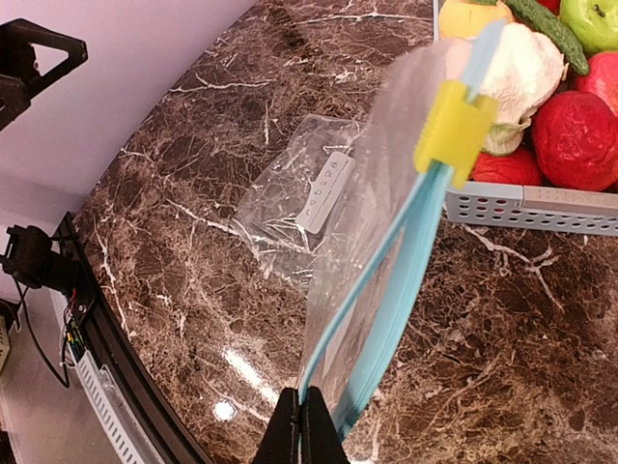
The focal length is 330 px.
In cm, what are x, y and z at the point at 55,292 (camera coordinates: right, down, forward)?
(-47.8, 11.7, 51.8)

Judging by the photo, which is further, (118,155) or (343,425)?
(118,155)

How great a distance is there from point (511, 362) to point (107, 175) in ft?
2.340

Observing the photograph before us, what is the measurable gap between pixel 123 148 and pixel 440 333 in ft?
2.150

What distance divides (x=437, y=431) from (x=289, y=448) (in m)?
0.220

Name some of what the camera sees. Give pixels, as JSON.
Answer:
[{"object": "yellow slider", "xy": [454, 130]}]

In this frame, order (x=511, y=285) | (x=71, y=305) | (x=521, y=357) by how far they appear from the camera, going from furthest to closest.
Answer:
1. (x=71, y=305)
2. (x=511, y=285)
3. (x=521, y=357)

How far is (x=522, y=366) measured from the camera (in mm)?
207

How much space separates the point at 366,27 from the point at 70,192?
67.1 centimetres

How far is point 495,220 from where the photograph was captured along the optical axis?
0.811 feet

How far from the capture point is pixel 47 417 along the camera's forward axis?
1.318 ft

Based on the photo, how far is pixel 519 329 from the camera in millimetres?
220

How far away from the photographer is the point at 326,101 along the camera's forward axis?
407 mm

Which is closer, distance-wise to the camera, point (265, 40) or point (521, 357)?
point (521, 357)

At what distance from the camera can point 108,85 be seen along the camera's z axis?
565 millimetres

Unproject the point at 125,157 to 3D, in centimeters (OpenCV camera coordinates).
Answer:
(-34.9, -15.0, 58.6)

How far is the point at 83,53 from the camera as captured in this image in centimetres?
17.4

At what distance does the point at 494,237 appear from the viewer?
0.847 ft
